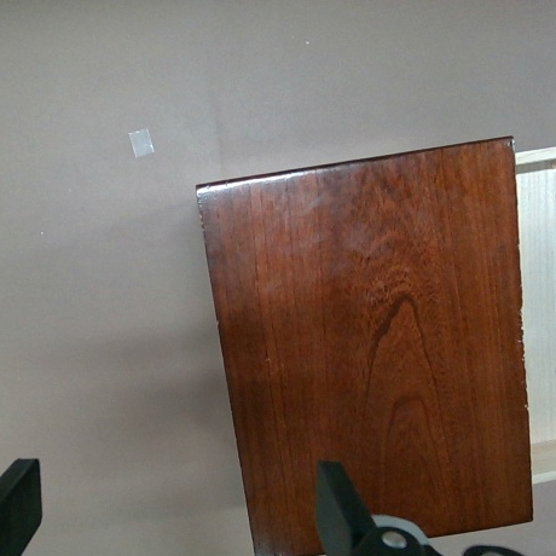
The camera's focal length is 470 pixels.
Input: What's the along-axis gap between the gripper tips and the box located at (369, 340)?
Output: about 9.0 inches
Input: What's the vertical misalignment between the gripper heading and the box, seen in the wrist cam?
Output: up 0.2 inches
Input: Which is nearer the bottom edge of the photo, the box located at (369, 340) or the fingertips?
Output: the fingertips
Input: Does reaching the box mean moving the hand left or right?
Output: right
